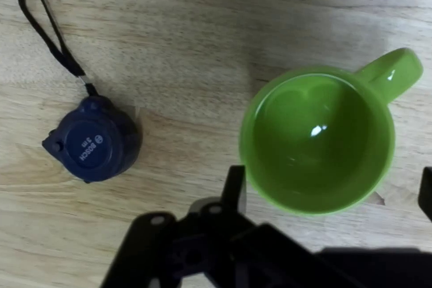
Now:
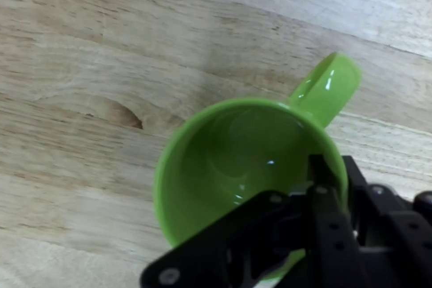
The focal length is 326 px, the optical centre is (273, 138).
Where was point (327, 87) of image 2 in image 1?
moved
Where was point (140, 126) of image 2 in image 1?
[382, 203]
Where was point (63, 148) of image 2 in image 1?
[320, 224]
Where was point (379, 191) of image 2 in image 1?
on the gripper
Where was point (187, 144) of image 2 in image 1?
out of view
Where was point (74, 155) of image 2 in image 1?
[328, 229]
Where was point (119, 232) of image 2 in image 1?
hidden
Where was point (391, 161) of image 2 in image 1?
out of view
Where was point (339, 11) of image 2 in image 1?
out of view
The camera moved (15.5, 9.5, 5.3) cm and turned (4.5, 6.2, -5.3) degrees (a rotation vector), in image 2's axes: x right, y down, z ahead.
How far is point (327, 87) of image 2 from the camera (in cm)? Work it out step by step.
Match in image 1: it moved, so can't triangulate
Depth ≈ 17.0 cm
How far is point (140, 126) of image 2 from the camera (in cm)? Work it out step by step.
Match in image 1: (382, 203)
Lens distortion: small
Without the rotation = (382, 203) rotated by (-4.5, -6.2, 5.3) degrees = (338, 236)
Parallax in x = 338 - 140 = 198 px
Pixels from centre = 338 - 273 = 65 px
Depth = (focal length × move right - pixels from centre × move ahead) / parallax = (326 × 15.5 - 65 × 5.3) / 198 = (5053 - 344.5) / 198 = 4708.5 / 198 = 23.8 cm
